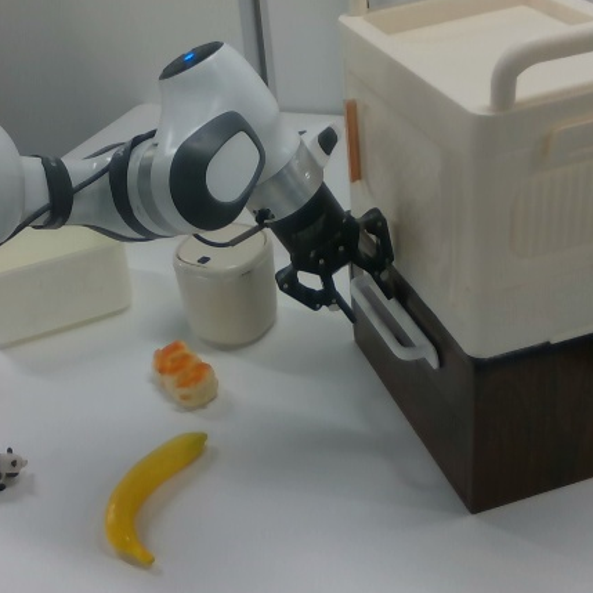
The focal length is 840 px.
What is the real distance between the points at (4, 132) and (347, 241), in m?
0.41
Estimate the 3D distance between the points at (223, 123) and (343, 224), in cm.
20.4
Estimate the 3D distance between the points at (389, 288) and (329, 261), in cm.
8.5
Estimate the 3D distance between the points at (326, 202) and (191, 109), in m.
0.19
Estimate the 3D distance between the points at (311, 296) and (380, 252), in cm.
9.0
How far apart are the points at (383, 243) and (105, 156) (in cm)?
31.2
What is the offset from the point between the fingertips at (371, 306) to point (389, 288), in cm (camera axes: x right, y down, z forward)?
1.8, -2.0, -1.7
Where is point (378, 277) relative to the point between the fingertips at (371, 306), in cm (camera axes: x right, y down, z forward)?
0.3, -3.3, -3.2
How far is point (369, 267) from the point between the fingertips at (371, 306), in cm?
6.1
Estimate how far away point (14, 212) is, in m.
0.62
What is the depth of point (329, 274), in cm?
91.1
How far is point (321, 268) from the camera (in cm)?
90.3
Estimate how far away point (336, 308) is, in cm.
94.9
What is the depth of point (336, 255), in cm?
90.6
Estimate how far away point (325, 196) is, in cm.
85.7
